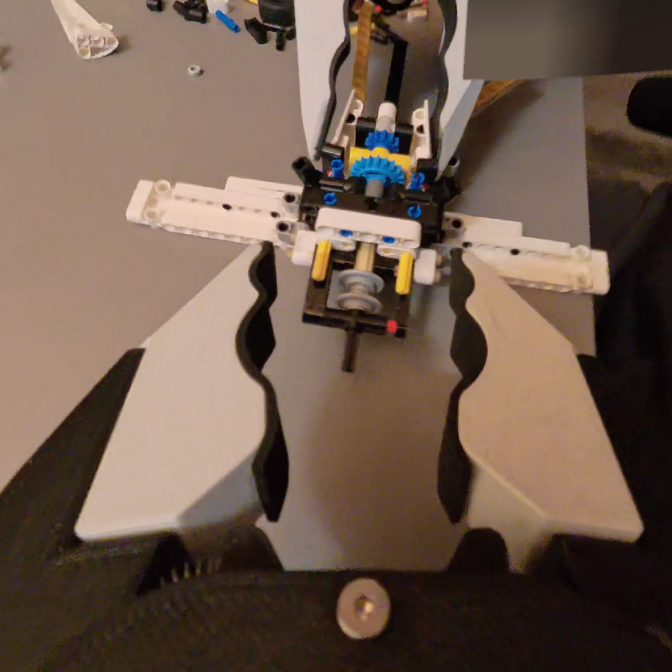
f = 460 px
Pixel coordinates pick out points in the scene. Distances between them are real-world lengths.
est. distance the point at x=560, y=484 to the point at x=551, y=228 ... 8 inches
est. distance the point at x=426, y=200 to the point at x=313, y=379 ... 3 inches
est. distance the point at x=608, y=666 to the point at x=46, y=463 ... 3 inches
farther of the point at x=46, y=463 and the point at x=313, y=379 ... the point at x=313, y=379
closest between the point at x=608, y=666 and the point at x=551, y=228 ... the point at x=608, y=666
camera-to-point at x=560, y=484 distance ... 3 inches
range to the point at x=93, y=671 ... 2 inches
